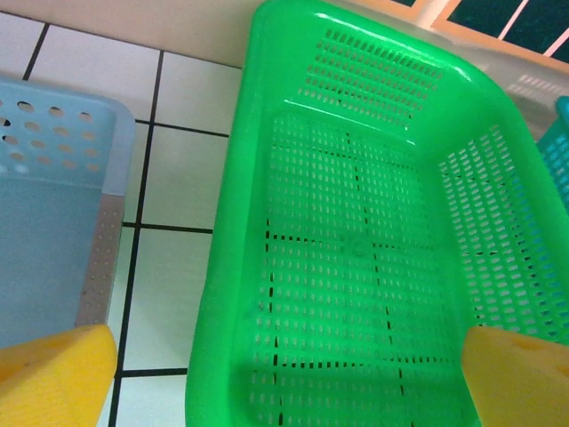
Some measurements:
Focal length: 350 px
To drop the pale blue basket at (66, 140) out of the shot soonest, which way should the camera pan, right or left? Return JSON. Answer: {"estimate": "right"}
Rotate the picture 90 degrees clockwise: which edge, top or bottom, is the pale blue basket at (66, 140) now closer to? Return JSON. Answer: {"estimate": "top"}
